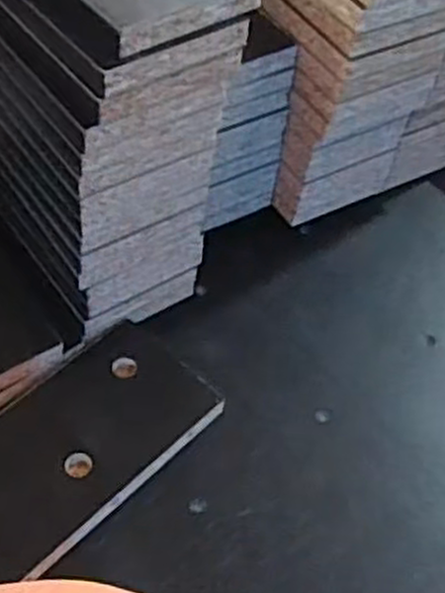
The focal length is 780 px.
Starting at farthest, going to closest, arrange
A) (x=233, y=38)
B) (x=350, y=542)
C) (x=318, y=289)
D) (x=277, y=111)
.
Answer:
(x=318, y=289) → (x=277, y=111) → (x=350, y=542) → (x=233, y=38)

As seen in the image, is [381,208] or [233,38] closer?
[233,38]

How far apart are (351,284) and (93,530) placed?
0.270 m

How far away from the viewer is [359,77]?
482 mm

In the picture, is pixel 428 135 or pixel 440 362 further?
pixel 428 135

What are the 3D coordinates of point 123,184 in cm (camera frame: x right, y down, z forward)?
(-5.5, -6.2, 43.0)

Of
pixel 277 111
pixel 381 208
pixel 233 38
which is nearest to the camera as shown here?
pixel 233 38

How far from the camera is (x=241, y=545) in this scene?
1.469 ft

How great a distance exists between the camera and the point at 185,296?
0.549 meters

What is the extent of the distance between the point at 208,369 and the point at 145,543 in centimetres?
12.2

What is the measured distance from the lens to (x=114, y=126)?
15.50 inches

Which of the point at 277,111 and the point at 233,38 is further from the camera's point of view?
the point at 277,111

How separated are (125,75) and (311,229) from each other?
278 millimetres

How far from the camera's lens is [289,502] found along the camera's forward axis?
18.16 inches

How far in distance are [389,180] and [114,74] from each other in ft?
1.023

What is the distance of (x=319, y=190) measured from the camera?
0.571 m

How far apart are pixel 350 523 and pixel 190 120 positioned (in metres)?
0.252

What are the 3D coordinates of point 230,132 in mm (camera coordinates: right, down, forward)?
(6, -108, 520)

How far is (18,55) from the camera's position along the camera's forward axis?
41.9cm

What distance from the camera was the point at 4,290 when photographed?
20.03 inches

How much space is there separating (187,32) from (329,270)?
0.854ft

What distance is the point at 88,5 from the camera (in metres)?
0.368

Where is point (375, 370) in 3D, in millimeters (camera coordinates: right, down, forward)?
(106, 51, 538)
